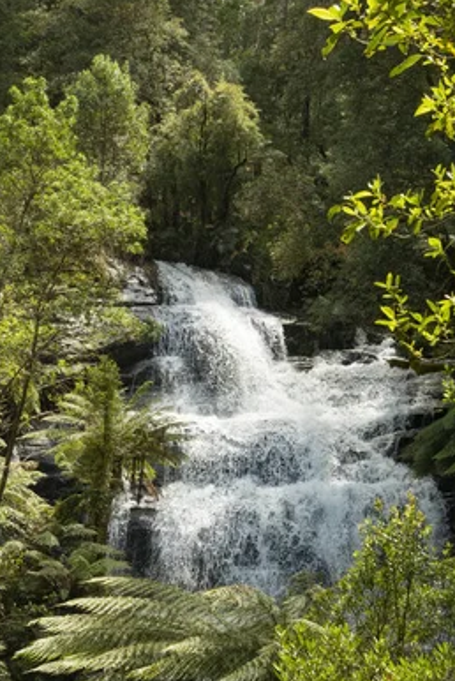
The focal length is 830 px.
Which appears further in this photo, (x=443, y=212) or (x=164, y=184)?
(x=164, y=184)

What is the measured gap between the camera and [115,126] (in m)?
17.3

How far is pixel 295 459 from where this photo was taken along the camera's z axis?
12.6 metres

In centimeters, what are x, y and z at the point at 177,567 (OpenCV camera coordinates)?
(-67, 300, 1085)

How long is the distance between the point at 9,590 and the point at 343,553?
14.6 ft

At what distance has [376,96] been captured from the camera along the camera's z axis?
13.4 meters

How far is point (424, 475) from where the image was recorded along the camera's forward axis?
11660 mm

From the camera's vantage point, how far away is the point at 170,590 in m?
5.62

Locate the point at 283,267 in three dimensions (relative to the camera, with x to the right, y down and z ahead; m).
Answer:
(1.15, -1.49, 17.21)

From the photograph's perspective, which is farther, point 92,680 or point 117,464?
point 117,464

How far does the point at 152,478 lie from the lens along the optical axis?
11.9 meters

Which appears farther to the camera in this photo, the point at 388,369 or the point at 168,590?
the point at 388,369

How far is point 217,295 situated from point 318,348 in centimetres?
273

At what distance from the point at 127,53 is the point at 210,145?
12.8ft

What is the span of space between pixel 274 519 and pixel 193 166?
37.6 ft

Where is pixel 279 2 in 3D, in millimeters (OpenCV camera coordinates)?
(1357, -8620, 21987)

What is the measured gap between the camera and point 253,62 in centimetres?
2510

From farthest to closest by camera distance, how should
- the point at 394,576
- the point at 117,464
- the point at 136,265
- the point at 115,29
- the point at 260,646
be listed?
the point at 115,29
the point at 136,265
the point at 117,464
the point at 260,646
the point at 394,576

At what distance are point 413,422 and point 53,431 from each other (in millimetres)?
5901

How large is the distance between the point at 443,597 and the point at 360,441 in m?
9.58

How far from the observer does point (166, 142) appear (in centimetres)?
2058

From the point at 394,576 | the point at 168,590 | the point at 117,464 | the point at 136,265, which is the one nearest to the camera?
the point at 394,576

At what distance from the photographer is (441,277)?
48.8 ft
